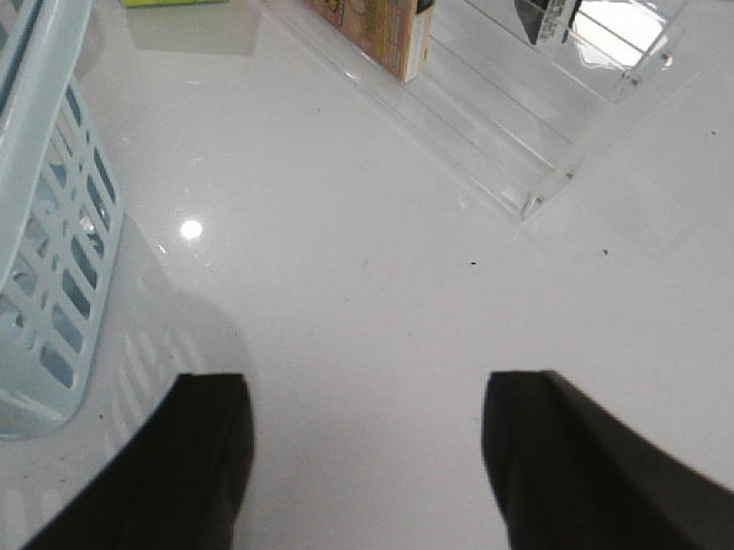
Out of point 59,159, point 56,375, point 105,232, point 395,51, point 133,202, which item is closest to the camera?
point 59,159

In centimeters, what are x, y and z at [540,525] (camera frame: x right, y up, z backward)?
(2.4, -3.4, -8.5)

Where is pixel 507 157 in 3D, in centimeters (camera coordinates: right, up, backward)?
(10.1, 8.4, -43.6)

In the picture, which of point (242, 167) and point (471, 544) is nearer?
point (471, 544)

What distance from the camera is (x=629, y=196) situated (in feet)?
1.39

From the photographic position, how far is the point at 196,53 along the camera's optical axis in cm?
47.0

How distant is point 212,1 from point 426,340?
33.5cm

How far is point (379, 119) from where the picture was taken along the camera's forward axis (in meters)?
0.45

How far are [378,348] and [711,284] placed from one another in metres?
0.22

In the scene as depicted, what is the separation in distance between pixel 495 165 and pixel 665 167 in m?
0.12

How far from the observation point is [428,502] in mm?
331

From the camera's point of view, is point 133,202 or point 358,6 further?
point 358,6

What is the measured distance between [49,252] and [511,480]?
0.25m

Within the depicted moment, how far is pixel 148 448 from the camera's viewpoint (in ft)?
0.30

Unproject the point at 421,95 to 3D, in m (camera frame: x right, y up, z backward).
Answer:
(0.041, 0.136, -0.458)

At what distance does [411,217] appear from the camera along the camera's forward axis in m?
0.41

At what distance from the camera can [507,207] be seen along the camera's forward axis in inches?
16.44

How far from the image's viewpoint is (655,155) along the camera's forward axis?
44.2cm

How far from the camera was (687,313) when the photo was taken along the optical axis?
388mm

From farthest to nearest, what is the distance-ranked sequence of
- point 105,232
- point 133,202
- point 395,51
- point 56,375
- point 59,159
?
point 395,51, point 133,202, point 105,232, point 56,375, point 59,159

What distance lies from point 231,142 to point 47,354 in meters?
0.20

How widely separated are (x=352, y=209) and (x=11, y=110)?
23.3 cm
